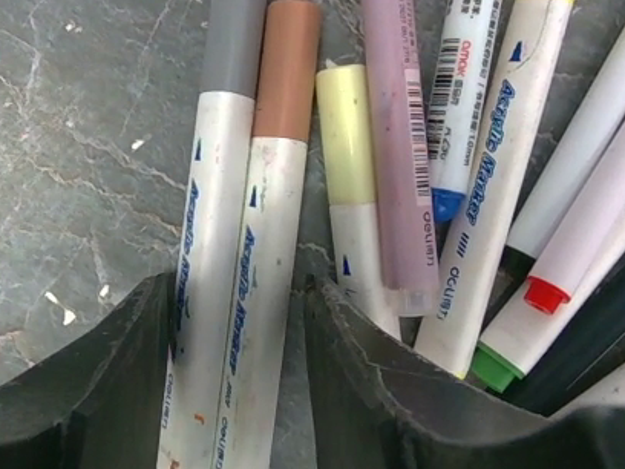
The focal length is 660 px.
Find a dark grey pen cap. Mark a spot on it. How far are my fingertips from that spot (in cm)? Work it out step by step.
Where the fingertips would meet: at (236, 288), depth ≈ 15.0 cm
Dark grey pen cap: at (235, 34), depth ≈ 14.2 cm
Ahead = object depth - fingertip depth = 14.2 - 15.0 = -0.8 cm
Right of the fingertips ≈ 0.0 cm
Down from the fingertips ≈ -5.5 cm
Distance = sqrt(ahead^2 + right^2 + down^2) = sqrt((-0.8)^2 + 0.0^2 + (-5.5)^2) = 5.6 cm
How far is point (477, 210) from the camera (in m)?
0.15
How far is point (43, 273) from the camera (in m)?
0.15
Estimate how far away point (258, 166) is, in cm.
14.5
